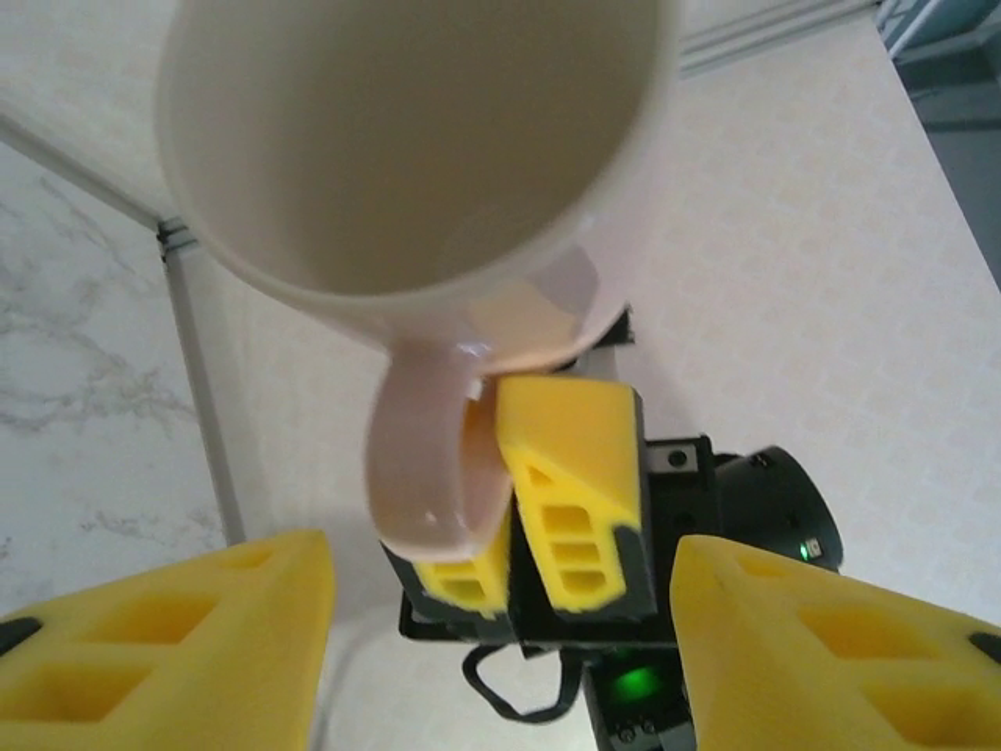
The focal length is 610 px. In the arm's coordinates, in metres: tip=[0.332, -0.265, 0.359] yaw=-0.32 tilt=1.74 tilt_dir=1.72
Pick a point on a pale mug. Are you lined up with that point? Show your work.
Pale mug: pixel (432, 172)
Spot straight below the gripper: (477, 573)
Error right in the picture ≈ -0.075 m
Error up in the picture ≈ 0.047 m
Picture right, in the arm's axes = (cos(yaw), sin(yaw)) = (cos(-0.32), sin(-0.32)) = (0.949, -0.315)
Picture up, in the arm's axes = (-sin(yaw), cos(yaw)) = (0.315, 0.949)
Move = error right × picture right + error up × picture up = -0.075 × (0.949, -0.315) + 0.047 × (0.315, 0.949) = (-0.056, 0.068) m
New position = tip + move = (0.332, -0.265) + (-0.056, 0.068) = (0.276, -0.197) m
Distance to move = √((-0.056)² + 0.068²) = 0.088 m
Lined up (within 0.02 m)? 0.088 ≥ 0.02, so no
